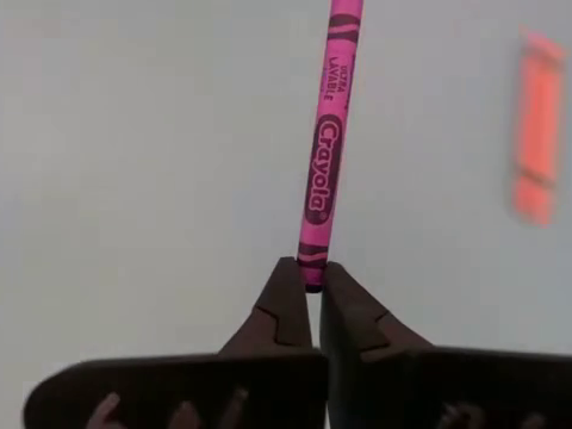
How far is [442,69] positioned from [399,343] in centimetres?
19.1

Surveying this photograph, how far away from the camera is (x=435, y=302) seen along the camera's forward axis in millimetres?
202

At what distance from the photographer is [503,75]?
0.672 ft

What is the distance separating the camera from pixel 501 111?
0.20 metres

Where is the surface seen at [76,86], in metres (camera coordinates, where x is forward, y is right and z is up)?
(0.262, -0.145, 0.089)

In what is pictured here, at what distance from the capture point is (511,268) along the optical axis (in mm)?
196

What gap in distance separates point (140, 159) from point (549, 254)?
23.8cm

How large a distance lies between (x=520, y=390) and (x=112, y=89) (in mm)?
277

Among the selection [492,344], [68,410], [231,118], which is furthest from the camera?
[231,118]

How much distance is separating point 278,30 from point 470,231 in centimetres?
16.0

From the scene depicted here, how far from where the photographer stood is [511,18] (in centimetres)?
20.6

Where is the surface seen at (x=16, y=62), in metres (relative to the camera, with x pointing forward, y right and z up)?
(0.275, -0.198, 0.111)

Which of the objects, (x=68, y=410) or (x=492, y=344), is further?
(x=492, y=344)

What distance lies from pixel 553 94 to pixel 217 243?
19.6 cm

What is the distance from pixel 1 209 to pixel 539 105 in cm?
34.2

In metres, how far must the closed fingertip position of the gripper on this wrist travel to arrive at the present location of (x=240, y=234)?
0.12

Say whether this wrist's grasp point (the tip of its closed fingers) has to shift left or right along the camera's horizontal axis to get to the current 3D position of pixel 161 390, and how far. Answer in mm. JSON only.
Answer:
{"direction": "left", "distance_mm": 19}

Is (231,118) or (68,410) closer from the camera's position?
(68,410)

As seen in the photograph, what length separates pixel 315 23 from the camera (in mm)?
229

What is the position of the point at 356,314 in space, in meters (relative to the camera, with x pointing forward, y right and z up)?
(0.074, 0.013, -0.019)

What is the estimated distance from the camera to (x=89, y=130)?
25.7cm

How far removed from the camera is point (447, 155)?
20.7 cm

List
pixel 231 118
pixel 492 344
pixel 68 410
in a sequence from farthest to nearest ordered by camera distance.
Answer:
1. pixel 231 118
2. pixel 492 344
3. pixel 68 410

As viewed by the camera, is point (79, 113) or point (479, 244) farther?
point (79, 113)

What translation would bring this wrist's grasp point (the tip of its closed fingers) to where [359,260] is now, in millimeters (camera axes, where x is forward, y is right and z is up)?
(103, 32, -6)

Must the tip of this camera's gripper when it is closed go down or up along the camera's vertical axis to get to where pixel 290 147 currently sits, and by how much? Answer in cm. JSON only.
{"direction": "up", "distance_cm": 5.8}

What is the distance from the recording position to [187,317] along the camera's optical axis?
0.23 m
